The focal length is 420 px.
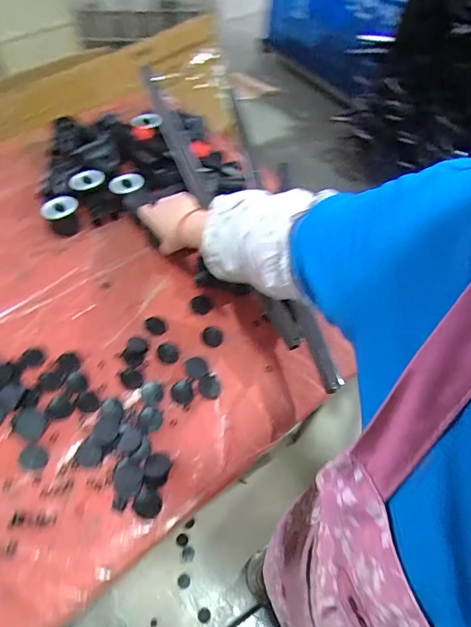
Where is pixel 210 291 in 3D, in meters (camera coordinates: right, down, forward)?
(-0.042, -0.037, 0.692)

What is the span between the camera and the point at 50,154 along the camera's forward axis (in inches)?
32.98

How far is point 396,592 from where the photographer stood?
21.9 centimetres

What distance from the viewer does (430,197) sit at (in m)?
0.266

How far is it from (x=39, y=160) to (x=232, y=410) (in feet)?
2.110

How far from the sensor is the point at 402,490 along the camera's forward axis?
0.228 metres

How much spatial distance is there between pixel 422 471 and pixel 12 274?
2.191 feet

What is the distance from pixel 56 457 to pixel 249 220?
0.390 m

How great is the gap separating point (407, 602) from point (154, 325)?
20.06 inches

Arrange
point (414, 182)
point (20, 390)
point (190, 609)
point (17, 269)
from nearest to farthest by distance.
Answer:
point (414, 182) → point (20, 390) → point (17, 269) → point (190, 609)

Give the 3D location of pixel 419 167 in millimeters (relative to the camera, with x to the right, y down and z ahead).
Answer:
(731, -580, 1661)

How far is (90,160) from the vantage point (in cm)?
82.6

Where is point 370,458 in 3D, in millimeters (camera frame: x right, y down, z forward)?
(79, 86, 246)

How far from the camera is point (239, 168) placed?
869 mm

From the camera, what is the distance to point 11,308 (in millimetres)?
648

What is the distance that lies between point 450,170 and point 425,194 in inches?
0.77

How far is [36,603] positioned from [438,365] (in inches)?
19.24

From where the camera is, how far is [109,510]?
49.9cm

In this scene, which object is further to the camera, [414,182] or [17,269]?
[17,269]

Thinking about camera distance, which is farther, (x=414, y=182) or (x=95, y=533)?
(x=95, y=533)

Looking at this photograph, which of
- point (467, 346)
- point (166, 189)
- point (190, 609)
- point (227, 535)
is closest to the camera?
point (467, 346)

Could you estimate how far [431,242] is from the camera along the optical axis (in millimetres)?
260

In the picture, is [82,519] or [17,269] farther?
[17,269]
